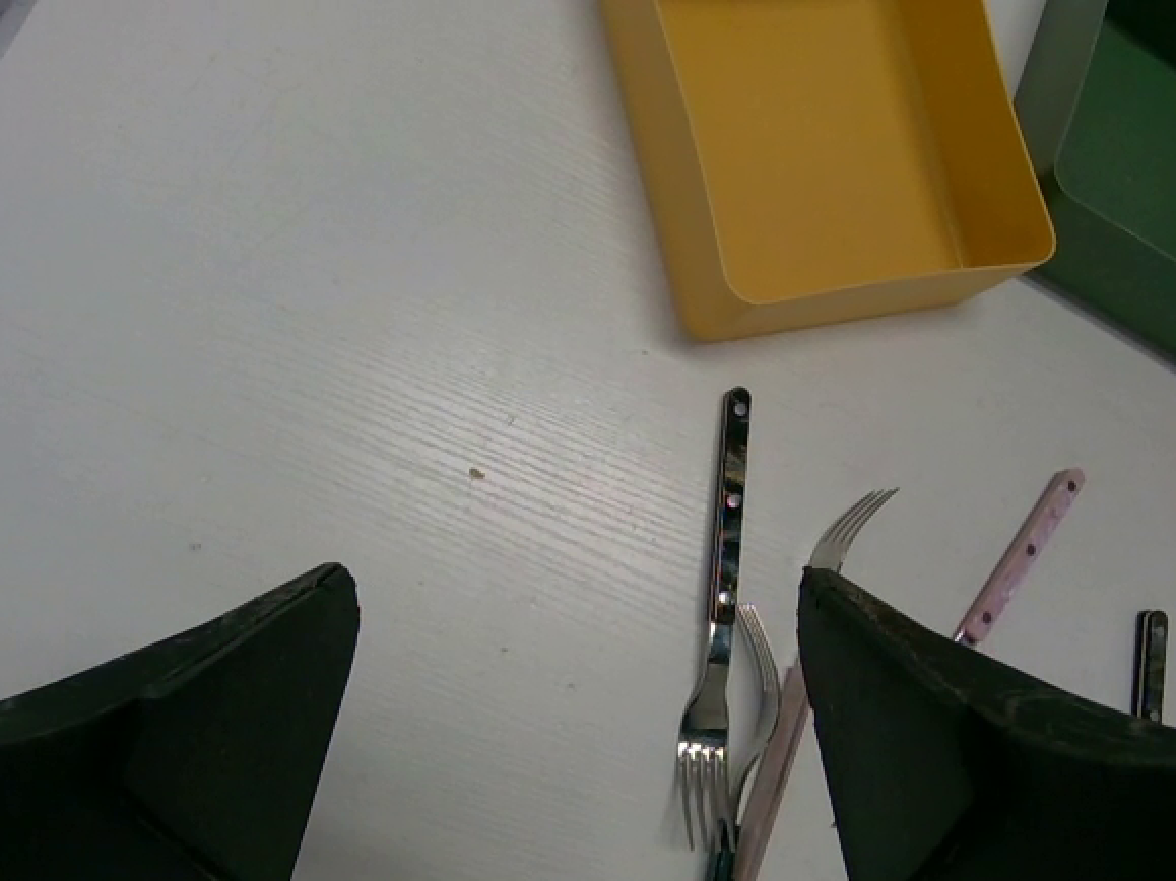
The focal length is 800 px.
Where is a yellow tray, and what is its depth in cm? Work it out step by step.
Pixel: (841, 163)
Edge pixels: (643, 174), (1014, 114)
Span in pixels = sqrt((1014 - 643)^2 + (174 - 114)^2) = 376 px
Real span: about 19.1 cm
Distance = focal length * real span / span in pixels = 800 * 19.1 / 376 = 40.6 cm
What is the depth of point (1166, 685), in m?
0.44
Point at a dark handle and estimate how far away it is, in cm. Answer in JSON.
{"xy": [1150, 654], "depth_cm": 43.5}
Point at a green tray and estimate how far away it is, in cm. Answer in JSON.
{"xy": [1166, 183], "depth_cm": 49.3}
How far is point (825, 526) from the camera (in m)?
0.40
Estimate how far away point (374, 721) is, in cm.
33.4
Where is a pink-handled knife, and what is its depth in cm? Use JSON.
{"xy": [1024, 549], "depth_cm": 42.3}
